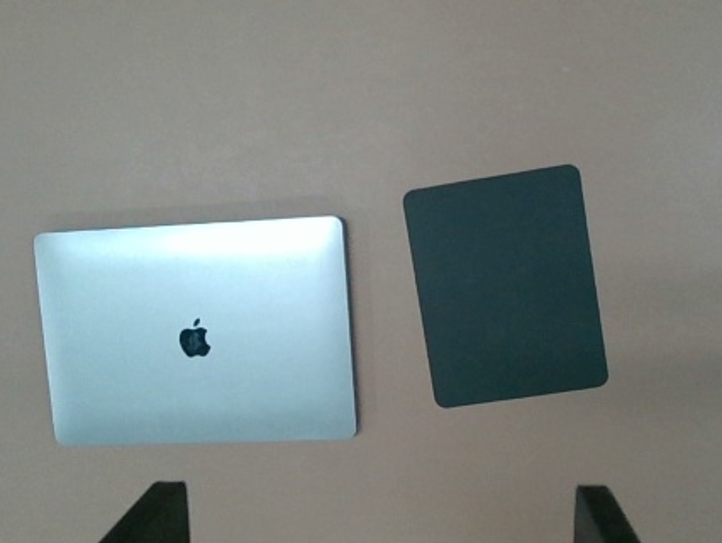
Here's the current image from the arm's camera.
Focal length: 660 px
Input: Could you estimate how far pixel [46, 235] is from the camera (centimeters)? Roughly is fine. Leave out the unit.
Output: 66
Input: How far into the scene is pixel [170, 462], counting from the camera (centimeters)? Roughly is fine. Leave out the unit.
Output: 67
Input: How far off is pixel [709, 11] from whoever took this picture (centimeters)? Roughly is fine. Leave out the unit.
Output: 56
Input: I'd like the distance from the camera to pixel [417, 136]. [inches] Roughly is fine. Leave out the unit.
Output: 24
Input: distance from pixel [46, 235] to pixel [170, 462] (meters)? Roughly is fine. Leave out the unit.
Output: 0.25
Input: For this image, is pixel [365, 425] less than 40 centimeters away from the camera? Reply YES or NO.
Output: NO.
